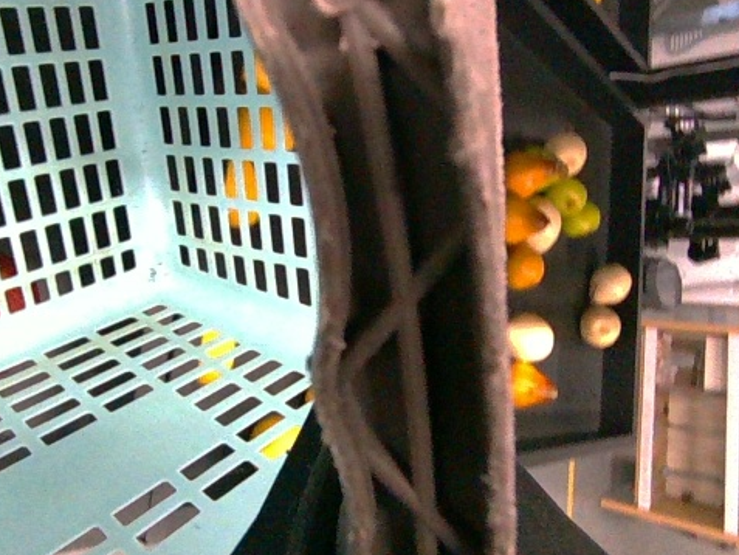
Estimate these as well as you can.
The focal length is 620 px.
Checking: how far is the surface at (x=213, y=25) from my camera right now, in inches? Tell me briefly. That's 11.0 in.
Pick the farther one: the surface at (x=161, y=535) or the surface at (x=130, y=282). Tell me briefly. The surface at (x=130, y=282) is the more distant one.
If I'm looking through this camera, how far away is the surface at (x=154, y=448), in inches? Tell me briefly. 10.1 in from the camera.
